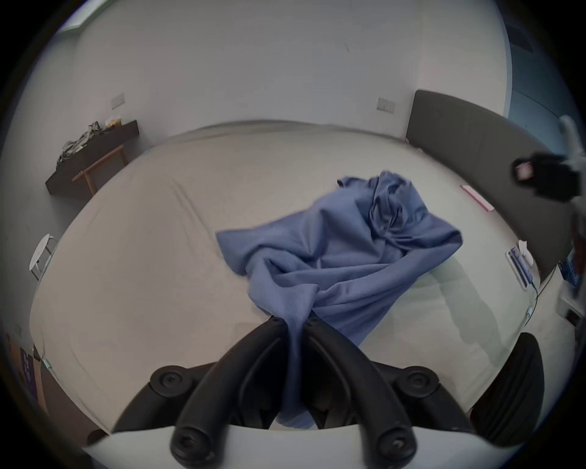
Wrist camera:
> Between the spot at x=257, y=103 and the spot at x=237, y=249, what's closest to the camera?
The spot at x=237, y=249, by the look of it.
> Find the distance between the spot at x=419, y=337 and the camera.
About 162 mm.
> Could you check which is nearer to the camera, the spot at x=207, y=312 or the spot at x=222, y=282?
The spot at x=207, y=312 is closest.
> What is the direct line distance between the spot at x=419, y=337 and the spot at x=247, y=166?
Looks like 550 mm.
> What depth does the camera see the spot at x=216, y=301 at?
Looks like 196 mm.
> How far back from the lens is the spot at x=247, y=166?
Looks like 477 mm.
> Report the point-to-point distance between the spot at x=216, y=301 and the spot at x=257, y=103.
I get 1263 mm.
